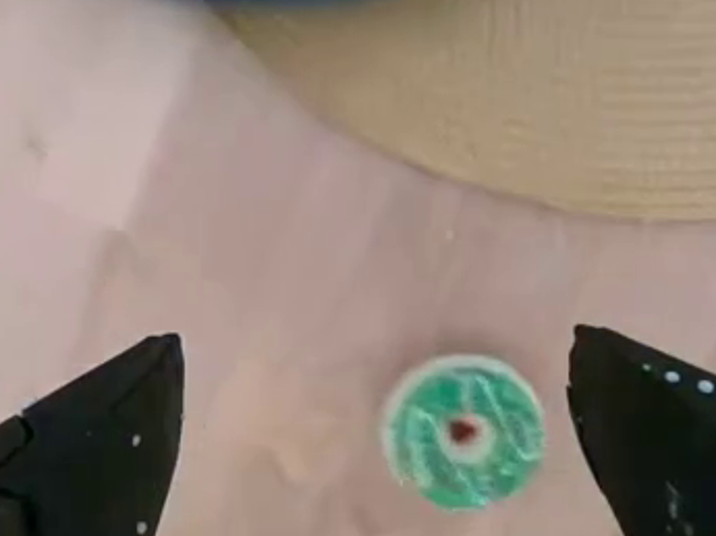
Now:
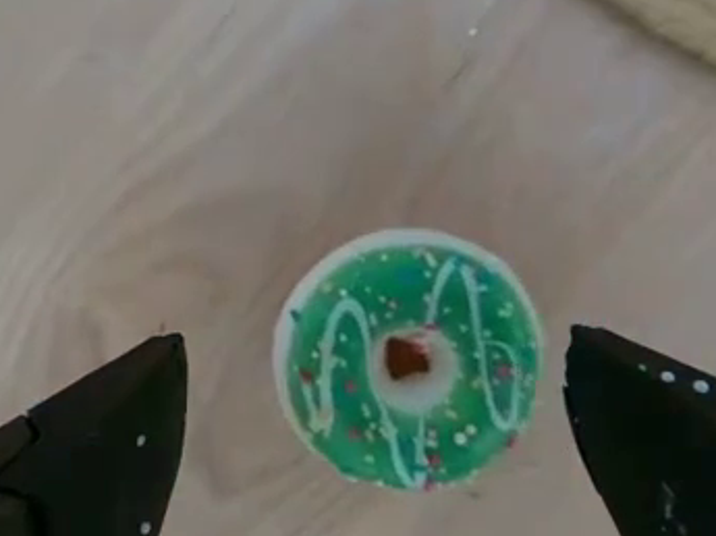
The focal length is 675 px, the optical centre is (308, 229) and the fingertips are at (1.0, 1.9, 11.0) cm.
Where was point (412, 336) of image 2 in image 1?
[461, 418]
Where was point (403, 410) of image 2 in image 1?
[467, 462]
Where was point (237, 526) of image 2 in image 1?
out of view
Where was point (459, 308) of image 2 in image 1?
[483, 400]
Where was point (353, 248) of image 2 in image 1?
[413, 379]
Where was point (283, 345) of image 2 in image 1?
[389, 445]
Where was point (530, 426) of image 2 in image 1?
[545, 455]
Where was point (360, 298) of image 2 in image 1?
[424, 407]
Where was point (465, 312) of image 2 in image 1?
[487, 401]
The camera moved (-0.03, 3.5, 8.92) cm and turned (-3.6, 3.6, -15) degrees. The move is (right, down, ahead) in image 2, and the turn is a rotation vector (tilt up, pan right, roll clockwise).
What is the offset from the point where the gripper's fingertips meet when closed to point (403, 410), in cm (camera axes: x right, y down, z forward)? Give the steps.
Match in image 1: (467, 462)
Lens distortion: small
Without the rotation = (467, 462) rotated by (3.6, -3.6, 15) degrees = (363, 440)
Disparity in x = 363 − 403 = -40 px
Pixels from centre = 363 − 308 = 55 px
Depth = (focal length × move right − pixels from centre × move ahead) / disparity = (675 × (-0.03) − 55 × 8.92) / (-40) = (-20.25 − 490.6) / (-40) = -510.85 / (-40) = 12.8 cm
Right of the camera = (x − centre x) × depth / focal length = (403 − 308) × 12.8 / 675 = 1.8 cm
Down from the camera = (y − centre y) × depth / focal length = (410 − 229) × 12.8 / 675 = 3.4 cm
From the fingertips = (right, down, depth) − fingertips = (1.8, 3.4, 12.8) − (1.0, 1.9, 11.0) = (0.8, 1.5, 1.8) cm
Between the fingers? no
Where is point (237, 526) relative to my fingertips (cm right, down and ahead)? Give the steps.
Match in image 1: out of view, so can't triangulate
Depth by eye ≈ 14.0 cm
Right of the camera = (x − centre x) × depth / focal length = (237 − 308) × 14.0 / 675 = -1.5 cm
Down from the camera = (y − centre y) × depth / focal length = (526 − 229) × 14.0 / 675 = 6.2 cm
From the fingertips = (right, down, depth) − fingertips = (-1.5, 6.2, 14.0) − (1.0, 1.9, 11.0) = (-2.5, 4.3, 3.0) cm
Between the fingers? no
